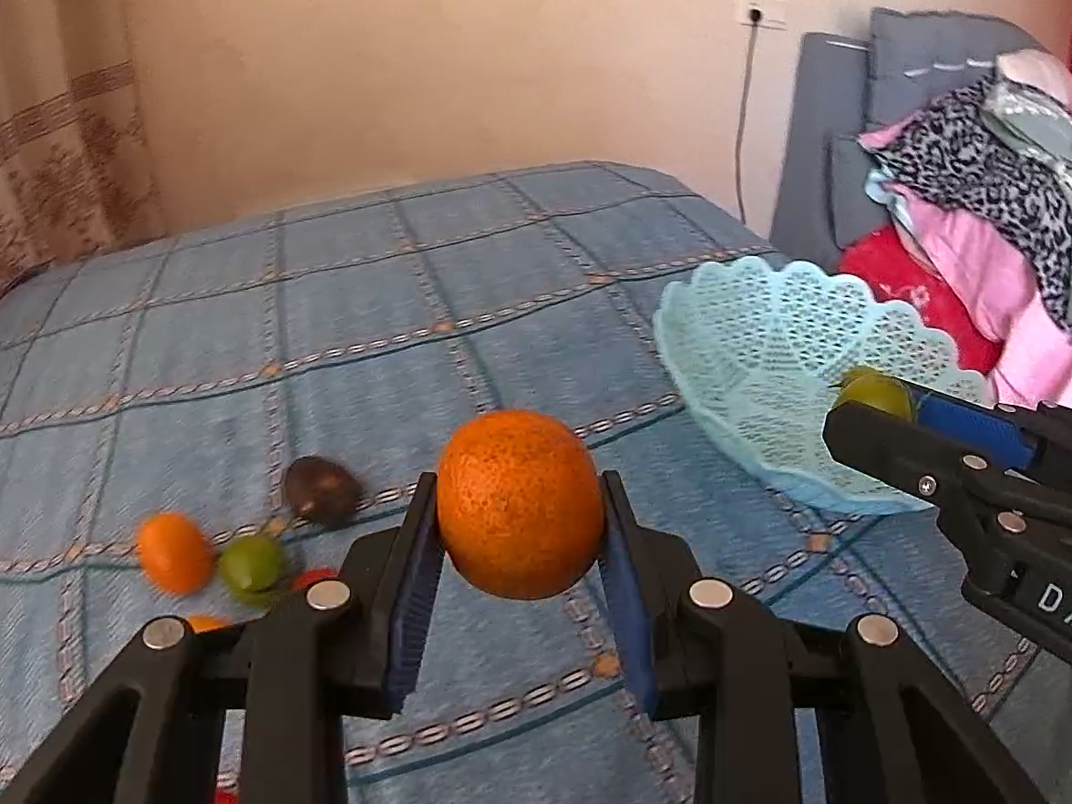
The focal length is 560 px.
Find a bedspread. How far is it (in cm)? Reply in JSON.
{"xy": [168, 374], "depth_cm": 34.6}
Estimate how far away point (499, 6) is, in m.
1.06
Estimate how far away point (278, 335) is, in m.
0.39
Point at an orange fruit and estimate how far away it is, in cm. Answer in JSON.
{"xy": [522, 518], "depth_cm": 9.5}
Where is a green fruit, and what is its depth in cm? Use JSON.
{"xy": [253, 563], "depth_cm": 21.8}
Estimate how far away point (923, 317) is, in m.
1.15
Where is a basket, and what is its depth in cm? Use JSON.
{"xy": [755, 345], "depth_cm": 35.2}
